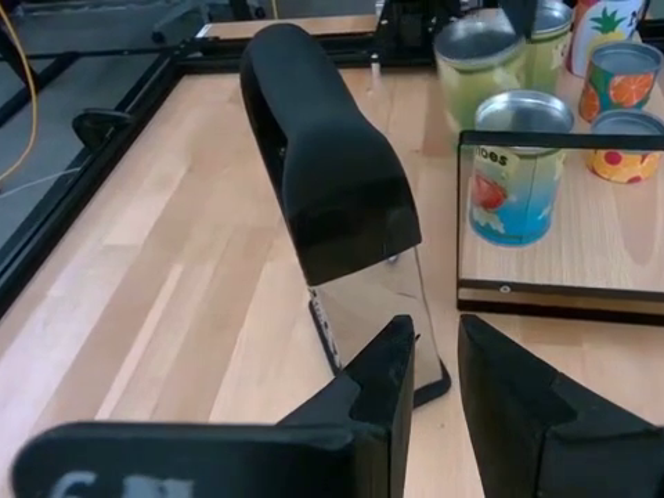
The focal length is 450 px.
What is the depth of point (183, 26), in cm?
273.8
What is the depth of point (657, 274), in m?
0.331
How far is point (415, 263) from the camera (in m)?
0.216
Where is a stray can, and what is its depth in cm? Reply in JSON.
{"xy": [625, 61], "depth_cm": 41.0}
